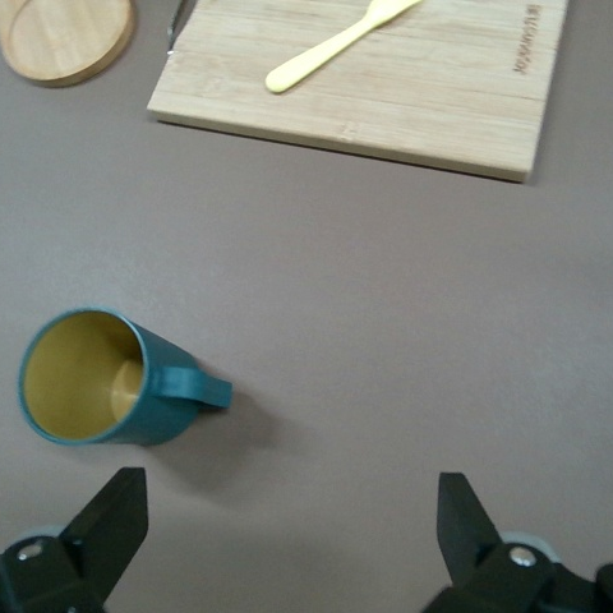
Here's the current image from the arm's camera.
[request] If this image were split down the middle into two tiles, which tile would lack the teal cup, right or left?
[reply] right
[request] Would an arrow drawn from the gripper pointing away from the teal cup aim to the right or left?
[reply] right
